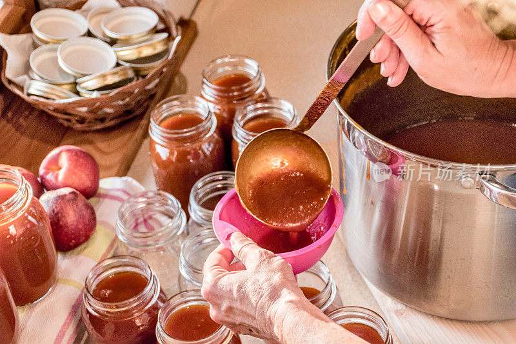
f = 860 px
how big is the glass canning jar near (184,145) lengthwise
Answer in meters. 0.137 meters
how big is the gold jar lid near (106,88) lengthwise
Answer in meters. 0.078 meters
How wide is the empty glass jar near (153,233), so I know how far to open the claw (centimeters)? 7.8 centimeters
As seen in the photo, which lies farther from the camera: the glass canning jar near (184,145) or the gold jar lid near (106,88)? the gold jar lid
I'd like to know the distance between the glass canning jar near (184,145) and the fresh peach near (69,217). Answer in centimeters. 14.8 centimeters
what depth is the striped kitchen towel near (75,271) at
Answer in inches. 36.1 inches
